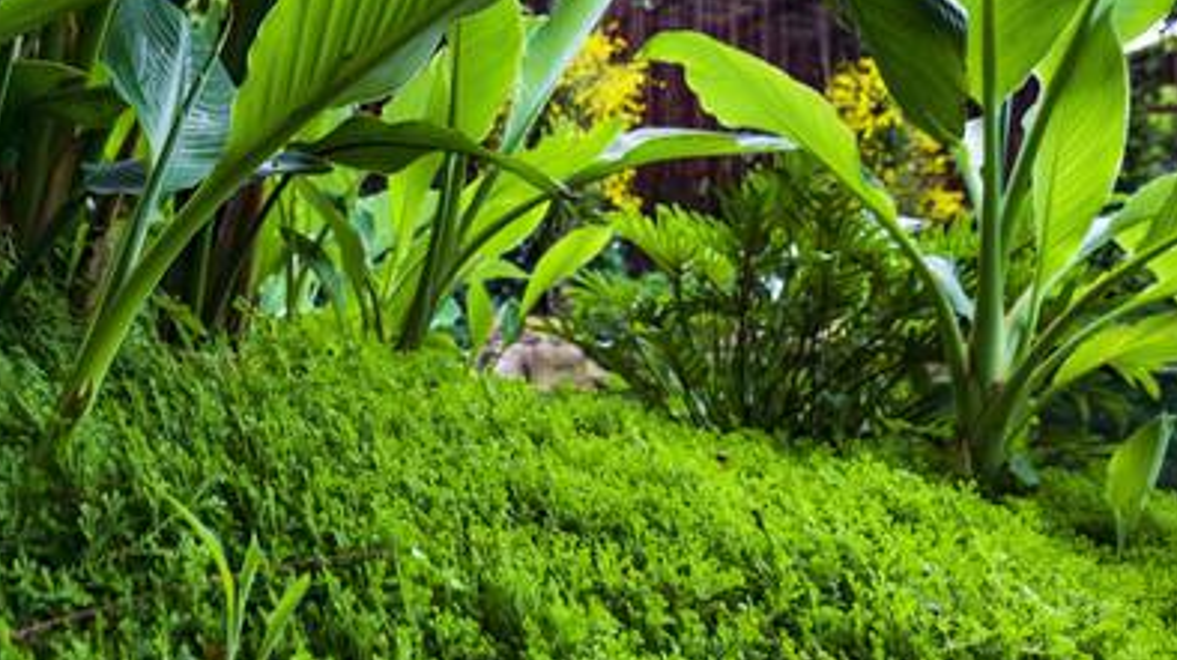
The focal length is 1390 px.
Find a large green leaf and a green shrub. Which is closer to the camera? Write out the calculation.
Large green leaf: at (25, 16), depth: about 110.9 cm
Green shrub: at (766, 315), depth: about 165.9 cm
Comparison: 110.9 < 165.9
Closer to the camera: large green leaf
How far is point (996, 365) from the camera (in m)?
1.523
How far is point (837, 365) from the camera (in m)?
1.660
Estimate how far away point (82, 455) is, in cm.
110.7
